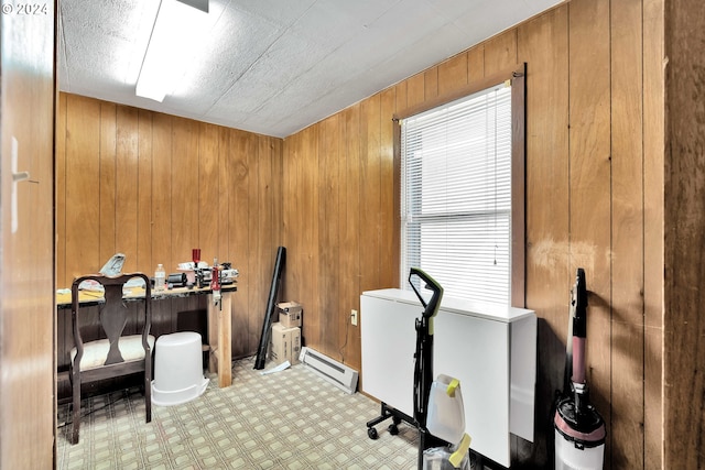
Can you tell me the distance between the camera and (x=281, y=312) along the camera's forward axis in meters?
3.56

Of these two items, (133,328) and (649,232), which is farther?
(133,328)

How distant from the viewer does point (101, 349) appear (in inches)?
91.5

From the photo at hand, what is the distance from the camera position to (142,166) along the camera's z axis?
3.01m

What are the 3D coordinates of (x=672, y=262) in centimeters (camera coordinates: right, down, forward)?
(42, 4, 41)

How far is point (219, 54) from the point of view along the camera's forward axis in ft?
6.87

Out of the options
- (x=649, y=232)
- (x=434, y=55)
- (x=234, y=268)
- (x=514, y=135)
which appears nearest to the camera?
(x=649, y=232)

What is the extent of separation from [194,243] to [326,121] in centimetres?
188

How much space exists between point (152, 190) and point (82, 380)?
67.1 inches

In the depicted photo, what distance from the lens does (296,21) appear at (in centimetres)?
177

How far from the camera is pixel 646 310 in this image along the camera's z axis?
1.36m

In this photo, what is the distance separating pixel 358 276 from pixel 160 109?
2498 millimetres

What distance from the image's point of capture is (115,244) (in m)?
2.87

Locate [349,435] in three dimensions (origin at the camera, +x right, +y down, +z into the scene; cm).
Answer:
(-2, 136, 213)

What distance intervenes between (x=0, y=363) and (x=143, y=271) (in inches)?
122

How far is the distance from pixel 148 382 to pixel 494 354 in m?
2.38

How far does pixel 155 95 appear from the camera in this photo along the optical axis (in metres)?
2.63

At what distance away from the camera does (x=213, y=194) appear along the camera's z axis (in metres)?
3.40

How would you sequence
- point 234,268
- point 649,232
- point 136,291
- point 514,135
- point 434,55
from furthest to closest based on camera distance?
point 234,268
point 136,291
point 434,55
point 514,135
point 649,232

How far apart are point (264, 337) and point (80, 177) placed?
2.23m

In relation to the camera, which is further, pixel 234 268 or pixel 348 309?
pixel 234 268

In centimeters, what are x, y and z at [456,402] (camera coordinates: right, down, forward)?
(42, 68, 128)

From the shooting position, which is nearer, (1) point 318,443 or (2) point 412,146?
(1) point 318,443
